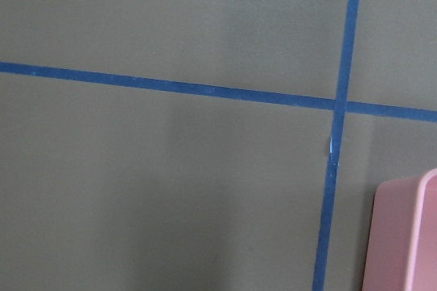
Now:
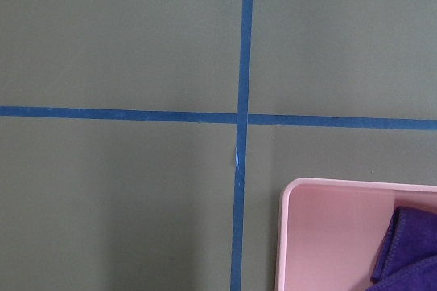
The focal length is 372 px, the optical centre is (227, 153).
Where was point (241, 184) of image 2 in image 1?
[333, 175]
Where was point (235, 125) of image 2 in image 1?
[331, 112]
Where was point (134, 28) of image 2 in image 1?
[232, 1]
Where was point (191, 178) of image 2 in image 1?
[280, 163]
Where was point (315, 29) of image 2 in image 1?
[427, 16]
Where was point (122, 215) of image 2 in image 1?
[203, 196]
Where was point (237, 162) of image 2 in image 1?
[331, 152]
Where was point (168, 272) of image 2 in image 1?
[247, 261]
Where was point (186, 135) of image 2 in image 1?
[278, 118]
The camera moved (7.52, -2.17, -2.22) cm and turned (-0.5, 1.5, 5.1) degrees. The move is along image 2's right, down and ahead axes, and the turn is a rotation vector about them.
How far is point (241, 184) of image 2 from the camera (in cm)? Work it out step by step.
Same point in image 1: (333, 175)
Lens distortion: small
With the camera's turn undone = (333, 175) rotated by (0.5, -1.5, -5.1) degrees = (324, 163)
Parallax in x = 324 - 241 = 83 px
Pixels from centre = 324 - 227 = 97 px
Depth = (focal length * move right - pixels from centre * move ahead) / parallax = (372 * 7.52 - 97 * (-2.22)) / 83 = (2797.44 - (-215.34)) / 83 = 3012.78 / 83 = 36.3 cm
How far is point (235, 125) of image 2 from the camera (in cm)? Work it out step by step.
Same point in image 1: (331, 112)
Lens distortion: small
With the camera's turn undone = (331, 112) rotated by (0.5, -1.5, -5.1) degrees = (317, 100)
Parallax in x = 317 - 235 = 82 px
Pixels from centre = 317 - 227 = 90 px
Depth = (focal length * move right - pixels from centre * move ahead) / parallax = (372 * 7.52 - 90 * (-2.22)) / 82 = (2797.44 - (-199.8)) / 82 = 2997.24 / 82 = 36.6 cm
